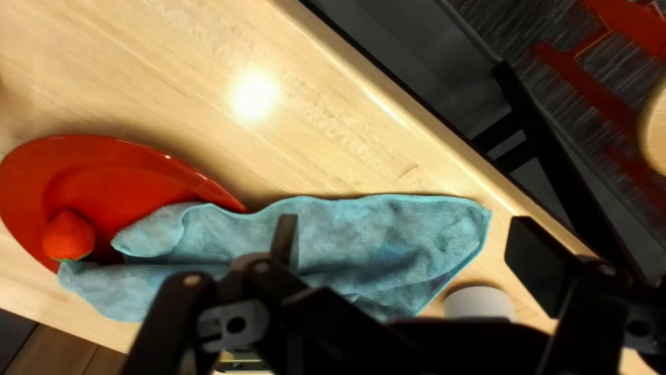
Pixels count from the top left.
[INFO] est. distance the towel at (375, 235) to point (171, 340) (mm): 278
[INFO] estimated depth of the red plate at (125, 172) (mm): 333
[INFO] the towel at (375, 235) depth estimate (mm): 352
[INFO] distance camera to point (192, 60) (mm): 260
